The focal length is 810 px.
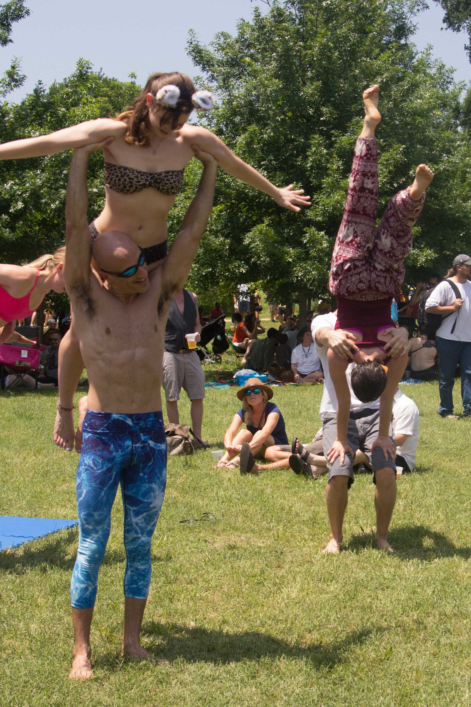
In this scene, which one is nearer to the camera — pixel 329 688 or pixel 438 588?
pixel 329 688

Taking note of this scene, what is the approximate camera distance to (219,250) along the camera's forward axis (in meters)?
19.7

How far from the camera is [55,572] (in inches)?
215

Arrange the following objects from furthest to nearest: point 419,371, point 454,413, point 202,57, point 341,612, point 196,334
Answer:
point 202,57 → point 419,371 → point 454,413 → point 196,334 → point 341,612

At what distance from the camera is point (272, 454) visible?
30.4 ft

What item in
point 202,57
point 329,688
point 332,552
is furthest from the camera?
point 202,57

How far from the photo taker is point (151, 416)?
4.10m

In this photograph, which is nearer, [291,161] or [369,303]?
[369,303]

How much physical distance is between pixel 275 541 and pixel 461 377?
7400 mm

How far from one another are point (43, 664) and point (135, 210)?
2.27 m

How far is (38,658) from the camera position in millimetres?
4118

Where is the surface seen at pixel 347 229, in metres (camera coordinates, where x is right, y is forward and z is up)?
(0.74, 5.31, 0.82)

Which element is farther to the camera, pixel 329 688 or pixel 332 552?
pixel 332 552

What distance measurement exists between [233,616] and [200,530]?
1.76 meters

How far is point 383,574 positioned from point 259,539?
46.3 inches

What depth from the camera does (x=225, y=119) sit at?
20730mm

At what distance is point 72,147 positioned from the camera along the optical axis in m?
3.65

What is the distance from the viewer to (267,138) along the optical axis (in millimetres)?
20132

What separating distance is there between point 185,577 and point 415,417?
12.6 feet

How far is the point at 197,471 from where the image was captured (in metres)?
8.81

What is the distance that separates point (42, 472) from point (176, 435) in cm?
173

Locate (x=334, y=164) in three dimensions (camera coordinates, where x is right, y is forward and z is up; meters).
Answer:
(2.37, 19.18, 4.52)

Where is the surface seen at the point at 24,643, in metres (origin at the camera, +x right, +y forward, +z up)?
(-1.12, 4.32, -1.53)
